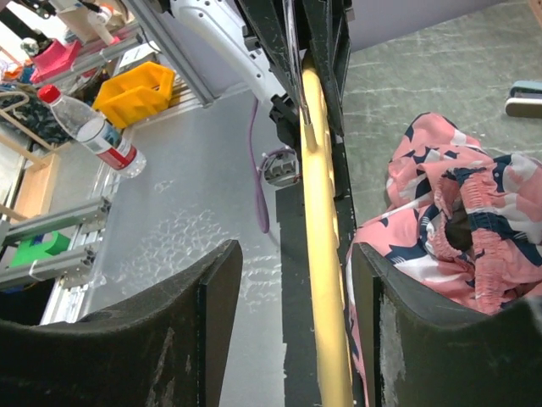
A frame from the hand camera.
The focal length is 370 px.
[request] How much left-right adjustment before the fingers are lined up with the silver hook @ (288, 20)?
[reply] It comes to 0.3 in to the left.
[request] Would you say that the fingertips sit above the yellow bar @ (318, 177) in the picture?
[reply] No.
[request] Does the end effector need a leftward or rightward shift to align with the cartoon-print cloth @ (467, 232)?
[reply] Going by the photo, right.
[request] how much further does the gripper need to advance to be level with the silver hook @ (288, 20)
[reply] 4.8 in from the fingertips.
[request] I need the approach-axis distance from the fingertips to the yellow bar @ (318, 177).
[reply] 1.3 in ahead.
